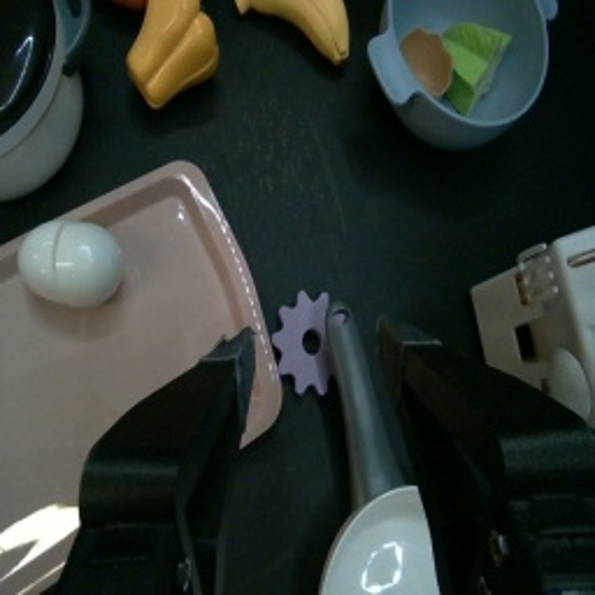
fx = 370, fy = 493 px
Straight-line distance, point column 226, row 252 to point column 68, row 493? (Unit: m) Number only.
0.139
Tell me how far into the scene point column 270, row 168 sits, measured from the camera. (Unit: m) Number only.
0.263
Estimate the true distance between point column 503, row 142 and point column 270, row 168. (Unit: m) Number only.
0.196
camera to point column 226, row 252 distance pls
(Unit: m) Number only.
0.240
In this picture, how far from the camera is point column 270, row 233? (Unit: m) Number only.
0.253
